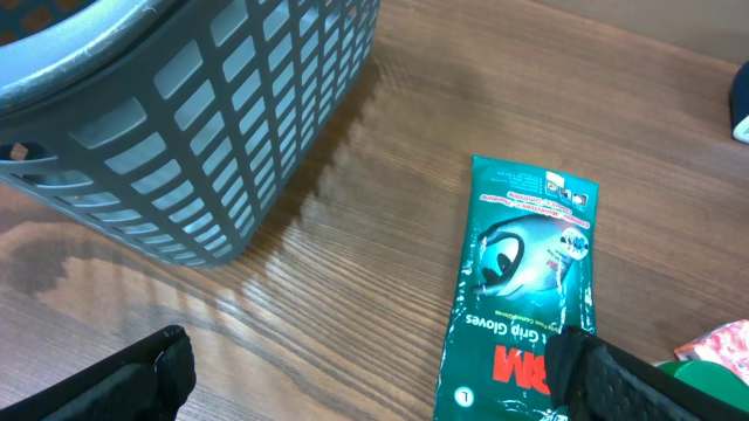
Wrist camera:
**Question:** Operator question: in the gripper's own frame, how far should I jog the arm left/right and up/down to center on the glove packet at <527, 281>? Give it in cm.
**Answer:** Right 14.5 centimeters, down 14.6 centimeters

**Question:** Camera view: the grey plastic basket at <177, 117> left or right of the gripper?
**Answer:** Left

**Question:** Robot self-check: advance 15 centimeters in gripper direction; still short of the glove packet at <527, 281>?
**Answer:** Yes

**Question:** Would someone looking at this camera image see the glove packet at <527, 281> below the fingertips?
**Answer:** No

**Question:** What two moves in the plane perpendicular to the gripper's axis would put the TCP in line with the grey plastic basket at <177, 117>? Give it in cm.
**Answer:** Left 8.9 centimeters, up 3.5 centimeters

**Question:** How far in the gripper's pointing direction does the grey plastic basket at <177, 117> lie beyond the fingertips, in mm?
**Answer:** About 102 millimeters

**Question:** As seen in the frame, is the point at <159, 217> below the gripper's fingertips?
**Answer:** No

